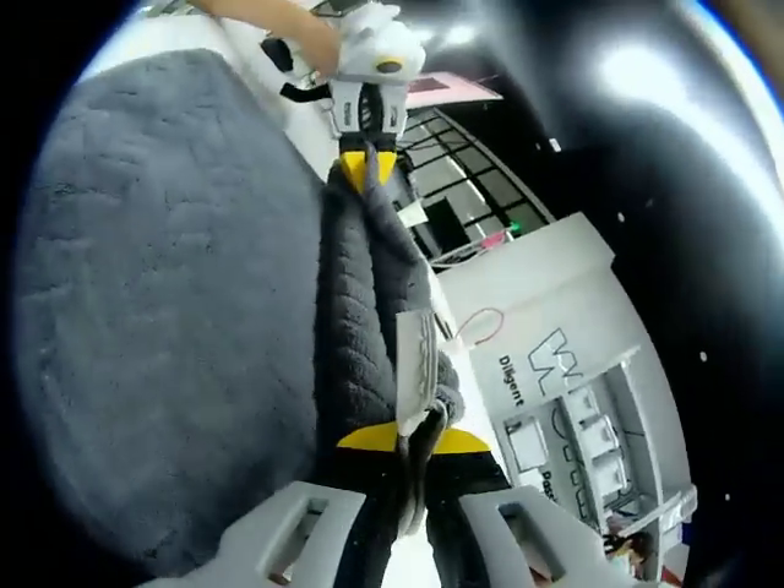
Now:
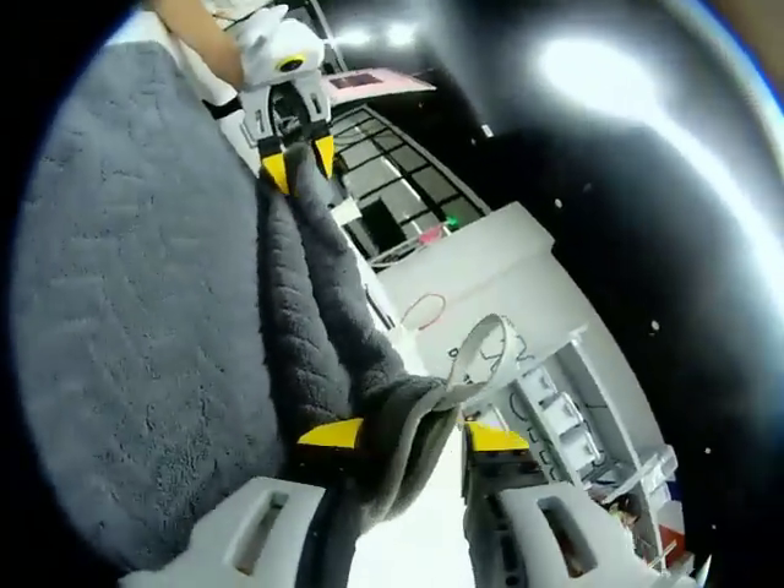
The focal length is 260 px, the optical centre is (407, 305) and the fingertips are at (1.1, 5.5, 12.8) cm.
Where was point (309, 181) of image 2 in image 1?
[376, 184]
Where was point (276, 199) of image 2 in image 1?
[348, 204]
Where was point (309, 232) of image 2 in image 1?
[377, 239]
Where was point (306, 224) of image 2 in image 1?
[375, 231]
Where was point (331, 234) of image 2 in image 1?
[400, 243]
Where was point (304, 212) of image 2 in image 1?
[373, 217]
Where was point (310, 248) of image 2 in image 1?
[378, 257]
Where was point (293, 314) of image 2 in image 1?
[353, 326]
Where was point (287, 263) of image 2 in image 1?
[353, 272]
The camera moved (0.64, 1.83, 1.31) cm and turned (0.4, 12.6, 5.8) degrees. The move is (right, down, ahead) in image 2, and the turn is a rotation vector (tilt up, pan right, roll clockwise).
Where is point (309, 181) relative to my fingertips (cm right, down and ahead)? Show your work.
In image 1: (376, 184)
Lens distortion: too large to triangulate
Depth ≈ 22.1 cm
Right of the camera ≈ -9.6 cm
Down from the camera ≈ -12.2 cm
From the fingertips = (right, down, depth) - fingertips = (-9.6, -12.2, 22.1) - (1.1, 5.5, 12.8) = (-10.7, -17.7, 9.3) cm
Would the fingertips close on that exact spot? no
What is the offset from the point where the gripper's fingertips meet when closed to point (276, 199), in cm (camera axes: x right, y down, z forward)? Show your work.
In image 1: (348, 204)
Lens distortion: too large to triangulate
Depth ≈ 21.0 cm
Right of the camera ≈ -12.5 cm
Down from the camera ≈ -10.2 cm
From the fingertips = (right, down, depth) - fingertips = (-12.5, -10.2, 21.0) - (1.1, 5.5, 12.8) = (-13.6, -15.7, 8.2) cm
Would the fingertips close on that exact spot? no
